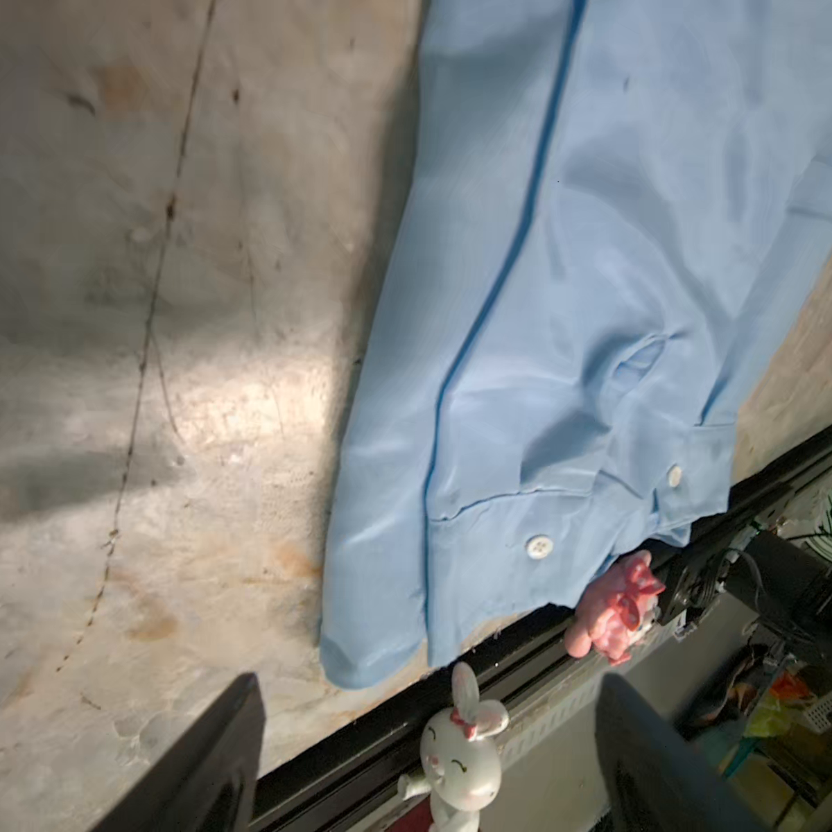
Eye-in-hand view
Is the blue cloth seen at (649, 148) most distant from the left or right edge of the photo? left
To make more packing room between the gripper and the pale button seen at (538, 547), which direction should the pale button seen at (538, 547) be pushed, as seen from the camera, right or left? right
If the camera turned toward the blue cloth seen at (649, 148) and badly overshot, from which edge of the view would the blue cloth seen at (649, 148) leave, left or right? left
